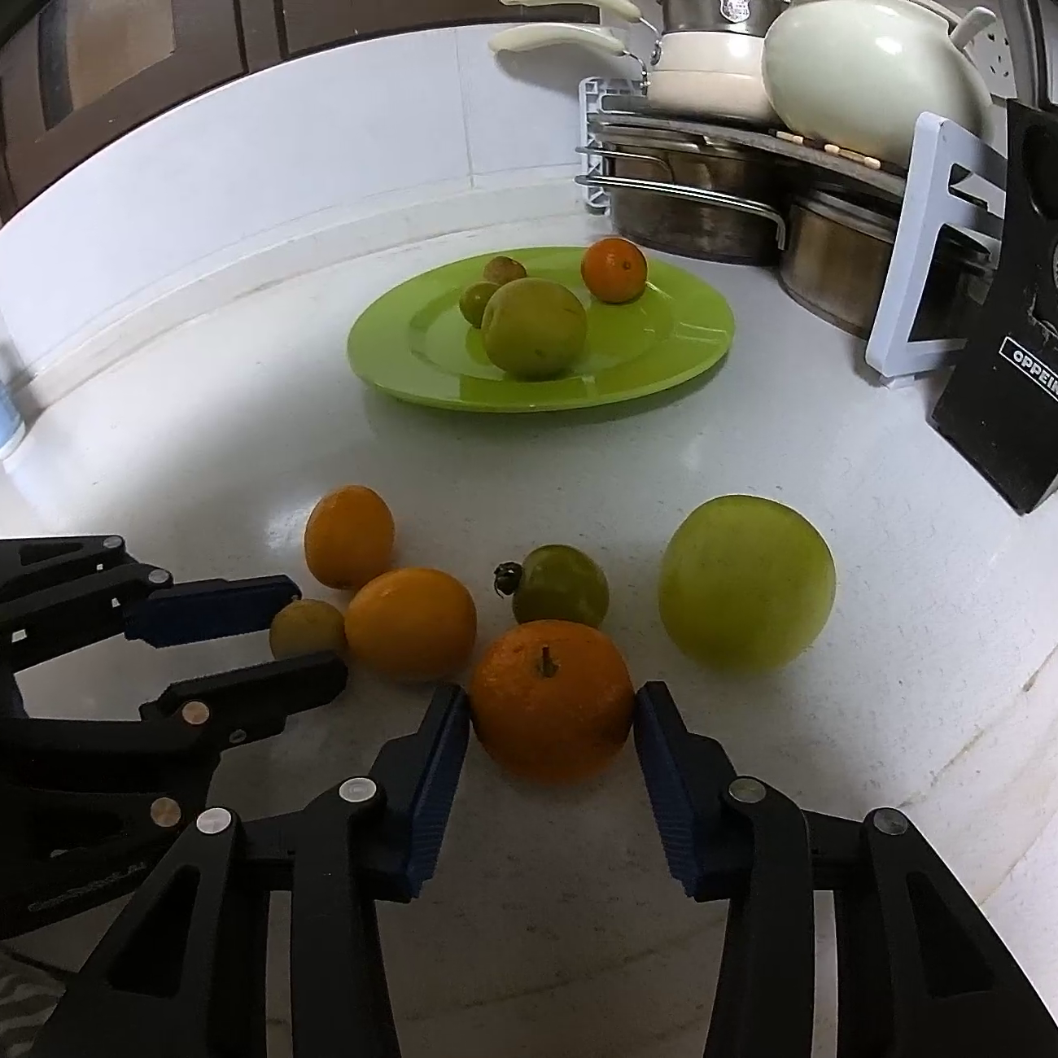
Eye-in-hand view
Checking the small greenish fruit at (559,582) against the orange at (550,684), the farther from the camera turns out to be the small greenish fruit.
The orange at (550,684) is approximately 3.7 centimeters in width.
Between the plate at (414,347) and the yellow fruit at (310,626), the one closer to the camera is the yellow fruit.
